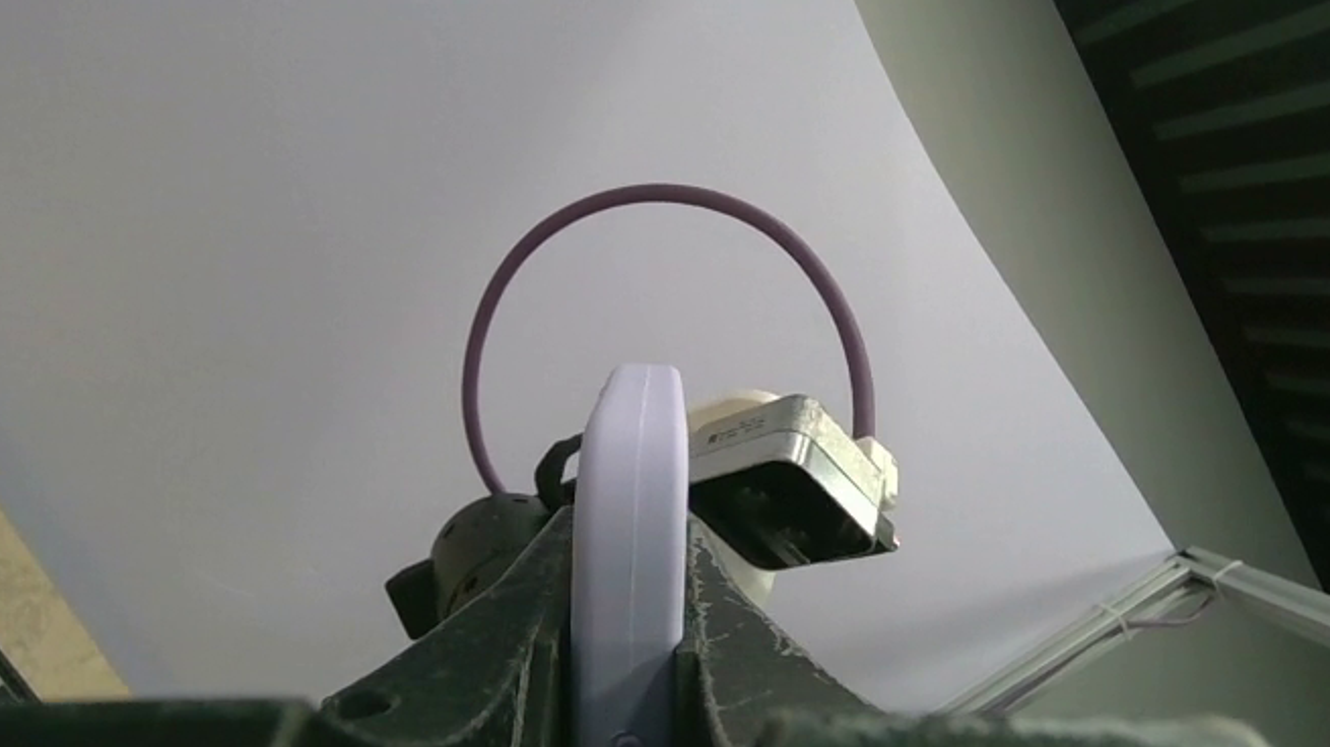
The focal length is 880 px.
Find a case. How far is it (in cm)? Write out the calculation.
Position in the image: (630, 500)
Edge pixels: (571, 612), (683, 616)
Apparent size = √((683 − 571)² + (616 − 612)²) = 112 px
Physical size ≈ 1.2 cm
Distance from the camera = focal length × physical size / apparent size = 880 × 1.2 / 112 = 9.4 cm
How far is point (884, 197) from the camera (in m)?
0.879
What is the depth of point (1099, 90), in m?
2.300
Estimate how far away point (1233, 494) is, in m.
2.378
